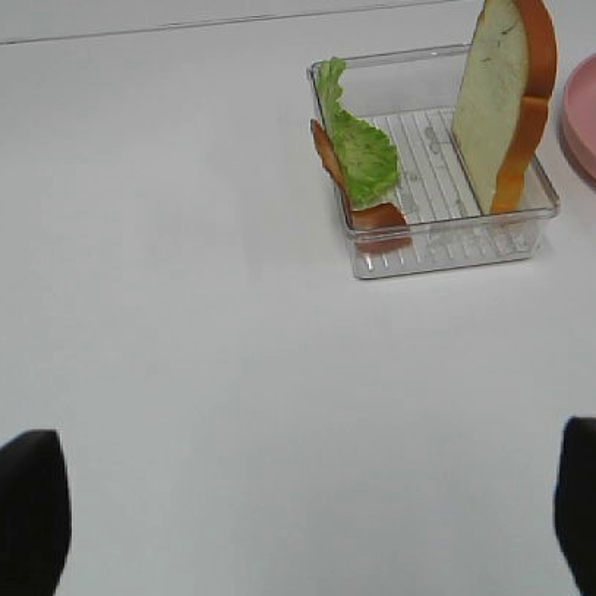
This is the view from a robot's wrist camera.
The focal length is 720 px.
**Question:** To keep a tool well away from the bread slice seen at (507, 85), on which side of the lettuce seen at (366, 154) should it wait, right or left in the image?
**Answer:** left

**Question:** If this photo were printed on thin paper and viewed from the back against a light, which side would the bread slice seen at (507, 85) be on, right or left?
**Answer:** left

